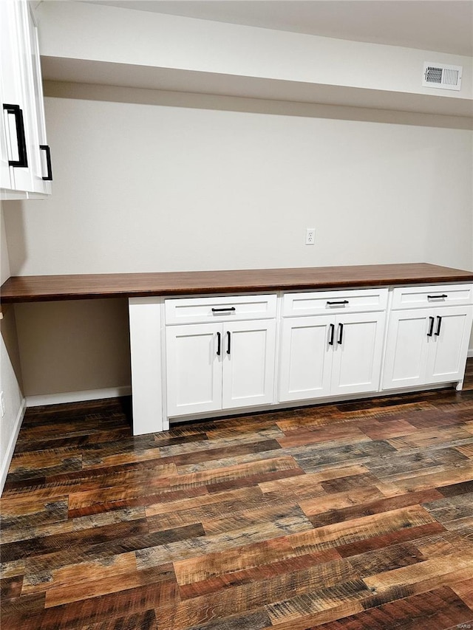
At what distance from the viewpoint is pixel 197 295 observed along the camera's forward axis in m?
2.60

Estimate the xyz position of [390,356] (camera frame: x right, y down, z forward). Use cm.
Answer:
(106, 29, 313)

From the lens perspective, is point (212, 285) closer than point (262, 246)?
Yes

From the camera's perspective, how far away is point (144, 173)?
9.52 ft

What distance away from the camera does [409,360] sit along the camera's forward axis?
3.20m

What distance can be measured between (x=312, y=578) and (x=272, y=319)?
4.78ft

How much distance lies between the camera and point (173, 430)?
272 centimetres

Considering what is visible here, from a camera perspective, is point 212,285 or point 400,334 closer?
point 212,285

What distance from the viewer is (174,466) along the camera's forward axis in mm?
2354

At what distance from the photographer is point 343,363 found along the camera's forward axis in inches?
119

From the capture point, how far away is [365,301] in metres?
2.98

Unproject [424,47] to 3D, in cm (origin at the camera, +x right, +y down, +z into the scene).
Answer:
(118, -167, 284)

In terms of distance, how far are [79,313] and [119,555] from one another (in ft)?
5.38

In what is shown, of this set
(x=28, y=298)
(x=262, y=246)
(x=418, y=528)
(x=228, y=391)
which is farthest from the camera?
(x=262, y=246)

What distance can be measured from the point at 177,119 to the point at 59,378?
1861mm

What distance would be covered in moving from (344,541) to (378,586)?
0.77 feet

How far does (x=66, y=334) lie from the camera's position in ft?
9.80

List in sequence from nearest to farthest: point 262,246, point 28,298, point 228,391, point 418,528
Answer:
point 418,528, point 28,298, point 228,391, point 262,246

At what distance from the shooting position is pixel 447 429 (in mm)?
2811

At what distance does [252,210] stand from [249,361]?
1101 mm

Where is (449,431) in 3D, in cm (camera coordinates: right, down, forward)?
(131, 72, 279)

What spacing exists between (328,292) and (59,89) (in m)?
2.02
